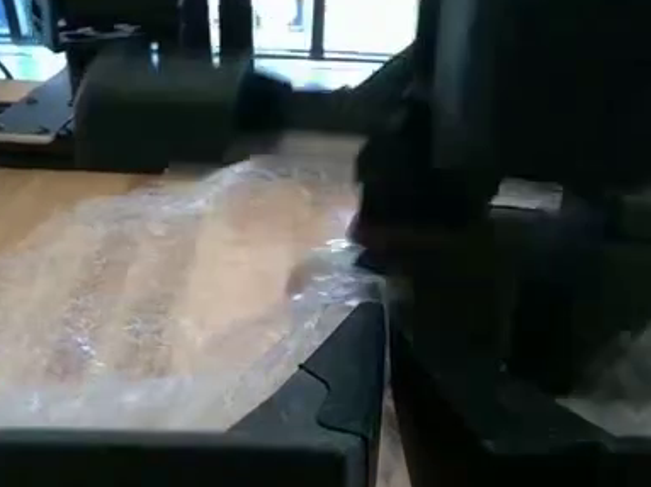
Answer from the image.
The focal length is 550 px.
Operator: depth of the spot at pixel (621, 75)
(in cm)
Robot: 5.7 cm
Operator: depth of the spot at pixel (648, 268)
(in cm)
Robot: 11.7 cm
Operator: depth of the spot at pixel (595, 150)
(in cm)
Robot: 6.0 cm
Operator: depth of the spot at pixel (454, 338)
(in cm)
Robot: 8.5 cm
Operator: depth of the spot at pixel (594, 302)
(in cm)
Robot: 12.0 cm
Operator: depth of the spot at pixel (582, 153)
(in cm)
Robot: 6.0 cm
